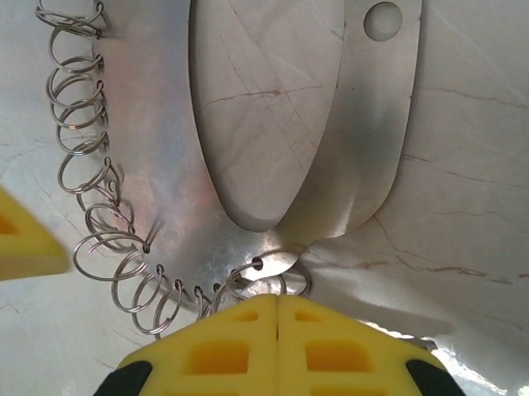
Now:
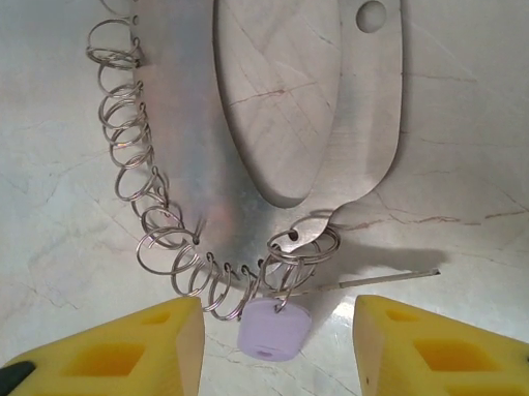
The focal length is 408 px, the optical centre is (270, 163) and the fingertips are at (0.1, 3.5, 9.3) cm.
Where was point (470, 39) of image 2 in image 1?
[525, 54]
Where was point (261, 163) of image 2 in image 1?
[242, 176]
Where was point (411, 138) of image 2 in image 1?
[433, 168]
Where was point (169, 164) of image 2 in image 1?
[124, 157]
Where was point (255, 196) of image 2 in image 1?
[217, 211]
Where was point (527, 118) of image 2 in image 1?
out of view
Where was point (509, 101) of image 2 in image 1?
out of view
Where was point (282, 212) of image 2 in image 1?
[246, 235]
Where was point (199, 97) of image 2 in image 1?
[165, 85]
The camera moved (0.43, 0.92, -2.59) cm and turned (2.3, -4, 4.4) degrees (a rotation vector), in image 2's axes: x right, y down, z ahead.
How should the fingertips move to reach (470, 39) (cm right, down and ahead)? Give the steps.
Match in image 1: (525, 54)
Lens distortion: small
Corrected for the turn = (525, 54) rotated by (-2.3, 4, -4.4) degrees = (554, 46)
Parallax in x = 554 - 470 = 84 px
Pixels from centre = 554 - 270 = 284 px
Depth = (focal length · move right - pixels from centre · move ahead) / parallax = (408 · 0.43 - 284 · (-2.59)) / 84 = (175.44 - (-735.56)) / 84 = 911 / 84 = 10.8 cm
Right of the camera = (x - centre x) · depth / focal length = (470 - 270) · 10.8 / 408 = 5.3 cm
Down from the camera = (y - centre y) · depth / focal length = (39 - 163) · 10.8 / 408 = -3.3 cm
From the fingertips = (right, down, depth) - fingertips = (5.3, -3.3, 10.8) - (0.1, 3.5, 9.3) = (5.2, -6.8, 1.5) cm
Between the fingers? no
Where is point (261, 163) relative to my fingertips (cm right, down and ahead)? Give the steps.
Match in image 1: (242, 176)
Lens distortion: small
Corrected for the turn = (242, 176) rotated by (-2.3, 4, -4.4) degrees = (272, 193)
Parallax in y = 193 - 163 = 30 px
Pixels from centre = 193 - 163 = 30 px
Depth = (focal length · move down - pixels from centre · move ahead) / parallax = (408 · 0.92 - 30 · (-2.59)) / 30 = (375.36 - (-77.7)) / 30 = 453.06 / 30 = 15.1 cm
Right of the camera = (x - centre x) · depth / focal length = (261 - 270) · 15.1 / 408 = -0.3 cm
Down from the camera = (y - centre y) · depth / focal length = (163 - 163) · 15.1 / 408 = 0.0 cm
From the fingertips = (right, down, depth) - fingertips = (-0.3, 0.0, 15.1) - (0.1, 3.5, 9.3) = (-0.4, -3.5, 5.8) cm
Between the fingers? no
